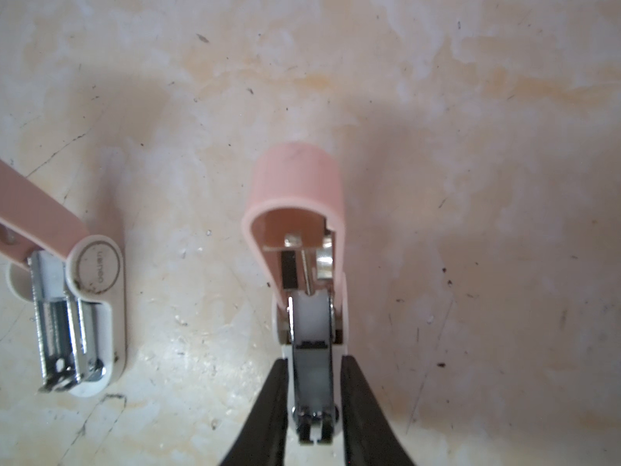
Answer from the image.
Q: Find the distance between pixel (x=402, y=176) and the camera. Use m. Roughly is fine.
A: 0.11
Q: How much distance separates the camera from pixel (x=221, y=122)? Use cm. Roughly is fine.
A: 12
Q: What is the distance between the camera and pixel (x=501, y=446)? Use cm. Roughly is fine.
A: 11
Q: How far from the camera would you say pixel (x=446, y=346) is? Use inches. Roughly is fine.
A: 4
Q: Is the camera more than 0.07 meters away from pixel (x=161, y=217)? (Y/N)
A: Y
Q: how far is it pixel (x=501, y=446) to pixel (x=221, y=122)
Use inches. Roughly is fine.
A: 7
